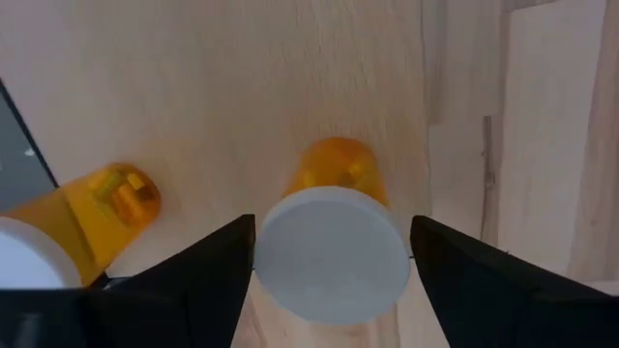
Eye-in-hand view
From the viewpoint of someone looking back toward the camera, is the bottle at (x=72, y=228) left of the white cap at (x=332, y=262)?
=> no
To grab the white cap at (x=332, y=262) from the side while staying clear of the bottle at (x=72, y=228), approach from its left or right side, camera's view?
=> right
